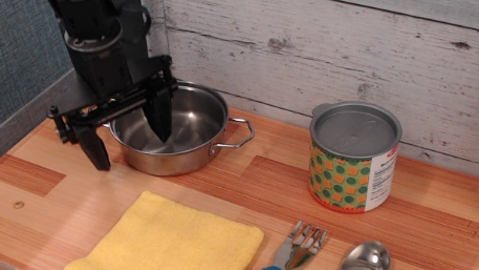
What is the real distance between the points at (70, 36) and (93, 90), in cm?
4.6
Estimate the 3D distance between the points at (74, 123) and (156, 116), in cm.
6.5
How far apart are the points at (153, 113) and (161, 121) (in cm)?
0.9
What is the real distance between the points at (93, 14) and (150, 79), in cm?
8.3
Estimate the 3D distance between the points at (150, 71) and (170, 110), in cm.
3.7
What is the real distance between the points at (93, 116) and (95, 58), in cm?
5.3
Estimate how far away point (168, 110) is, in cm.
50.3
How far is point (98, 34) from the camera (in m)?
0.429
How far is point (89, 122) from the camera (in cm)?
47.7
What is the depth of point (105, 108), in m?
0.486
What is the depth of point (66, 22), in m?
0.423
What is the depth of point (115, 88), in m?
0.467
